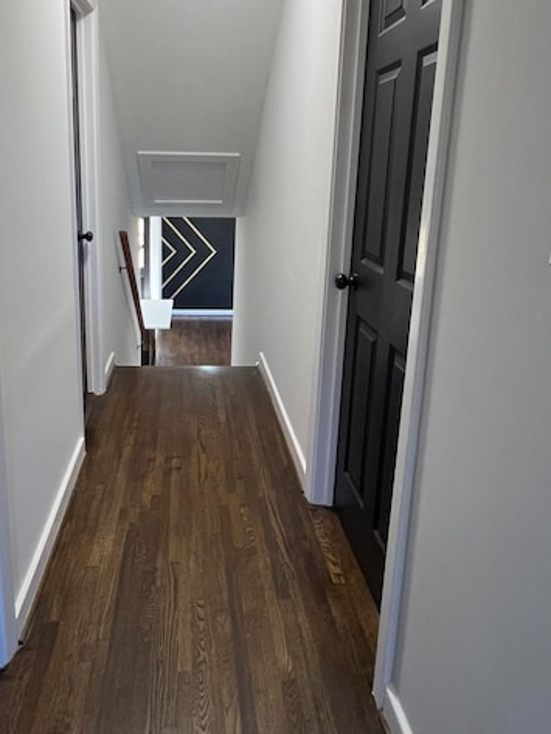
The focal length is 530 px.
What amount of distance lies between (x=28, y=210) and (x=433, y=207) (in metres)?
1.13

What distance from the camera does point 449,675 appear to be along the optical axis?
1.20 m

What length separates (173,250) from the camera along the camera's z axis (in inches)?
327

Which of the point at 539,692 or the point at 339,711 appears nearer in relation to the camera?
the point at 539,692

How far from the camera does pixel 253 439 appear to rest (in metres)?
2.72

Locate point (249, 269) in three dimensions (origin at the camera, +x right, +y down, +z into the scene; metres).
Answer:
(-0.23, -0.83, 4.25)

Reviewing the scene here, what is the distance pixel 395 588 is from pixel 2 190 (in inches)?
54.2

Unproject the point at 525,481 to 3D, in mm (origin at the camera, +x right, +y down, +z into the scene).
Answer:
(372, 161, 921)

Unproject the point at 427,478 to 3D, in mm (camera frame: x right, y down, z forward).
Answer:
(310, 220, 1248)

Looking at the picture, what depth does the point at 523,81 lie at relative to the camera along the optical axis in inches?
32.8

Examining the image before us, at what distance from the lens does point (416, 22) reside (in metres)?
1.28

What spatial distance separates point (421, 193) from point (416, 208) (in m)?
0.05

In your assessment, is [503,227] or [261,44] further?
[261,44]

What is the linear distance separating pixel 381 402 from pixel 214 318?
23.4 ft

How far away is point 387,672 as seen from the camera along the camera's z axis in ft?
4.85

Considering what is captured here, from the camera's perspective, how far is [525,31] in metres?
0.82

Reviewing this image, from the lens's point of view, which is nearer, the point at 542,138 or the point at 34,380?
the point at 542,138

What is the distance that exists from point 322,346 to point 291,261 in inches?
27.9

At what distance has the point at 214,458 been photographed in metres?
2.53

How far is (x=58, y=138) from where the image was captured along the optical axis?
1.71 metres

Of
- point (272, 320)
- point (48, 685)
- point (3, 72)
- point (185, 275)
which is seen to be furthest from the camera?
point (185, 275)

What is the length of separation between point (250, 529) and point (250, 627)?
429mm

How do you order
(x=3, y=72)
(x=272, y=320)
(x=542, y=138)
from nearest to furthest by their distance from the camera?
(x=542, y=138) → (x=3, y=72) → (x=272, y=320)
